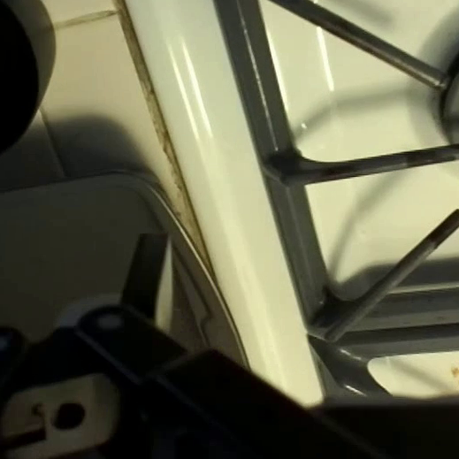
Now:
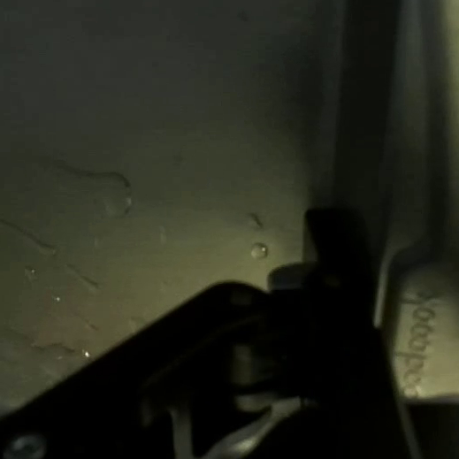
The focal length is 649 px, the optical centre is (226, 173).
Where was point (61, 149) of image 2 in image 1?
hidden
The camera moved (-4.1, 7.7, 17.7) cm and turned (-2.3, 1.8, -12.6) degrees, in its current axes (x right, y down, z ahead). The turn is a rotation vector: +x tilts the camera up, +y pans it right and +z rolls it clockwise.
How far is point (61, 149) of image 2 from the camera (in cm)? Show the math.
Match in image 1: hidden, so can't triangulate
Depth by eye ~ 17.9 cm
